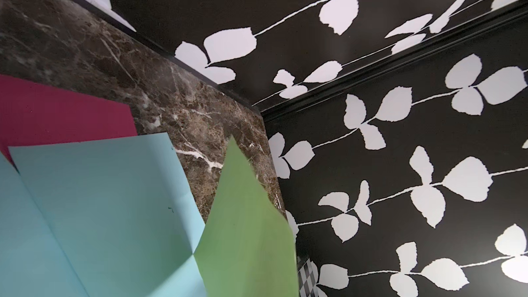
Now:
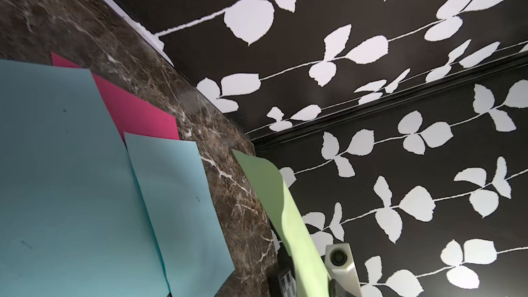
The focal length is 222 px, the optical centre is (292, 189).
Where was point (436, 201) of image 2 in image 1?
[494, 175]
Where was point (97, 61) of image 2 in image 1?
out of view
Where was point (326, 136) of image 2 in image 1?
[349, 100]
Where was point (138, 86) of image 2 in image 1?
[53, 69]
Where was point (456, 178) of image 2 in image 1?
[526, 145]
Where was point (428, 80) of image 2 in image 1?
[495, 7]
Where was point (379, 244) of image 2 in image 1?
[415, 228]
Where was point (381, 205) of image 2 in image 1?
[419, 182]
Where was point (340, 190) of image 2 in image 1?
[368, 165]
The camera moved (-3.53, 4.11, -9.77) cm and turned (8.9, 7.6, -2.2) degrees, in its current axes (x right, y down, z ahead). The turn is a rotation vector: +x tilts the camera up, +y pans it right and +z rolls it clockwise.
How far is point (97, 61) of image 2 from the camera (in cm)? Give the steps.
In image 1: out of view, so can't triangulate
Depth by eye ~ 21.8 cm
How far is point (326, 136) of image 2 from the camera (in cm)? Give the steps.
In image 1: (349, 100)
Lens distortion: small, but non-square pixels can throw off triangulation
Depth by eye ~ 79.0 cm
